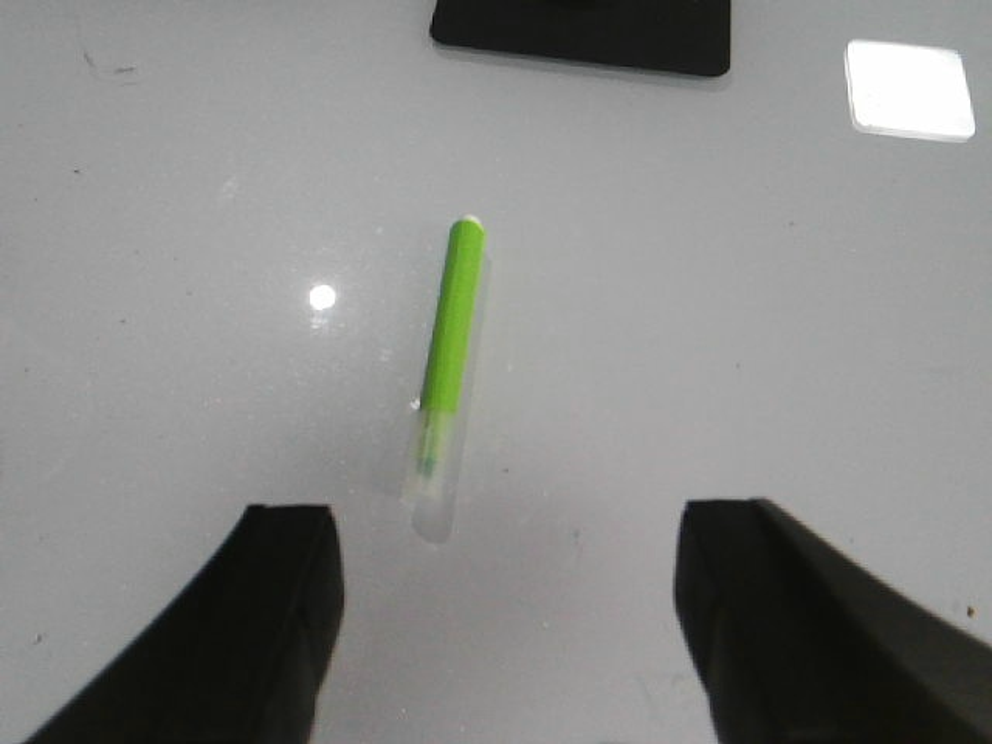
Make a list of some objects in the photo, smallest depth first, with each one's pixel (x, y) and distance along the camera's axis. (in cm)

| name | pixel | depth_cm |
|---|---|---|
| green marker | [428, 485] | 30.9 |
| white square | [895, 89] | 41.5 |

